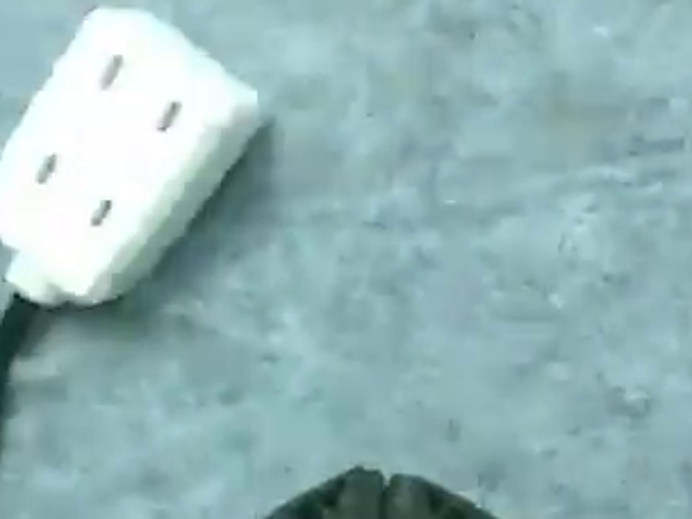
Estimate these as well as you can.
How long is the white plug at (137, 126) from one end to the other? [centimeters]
6 cm
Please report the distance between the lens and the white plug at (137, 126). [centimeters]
17 cm
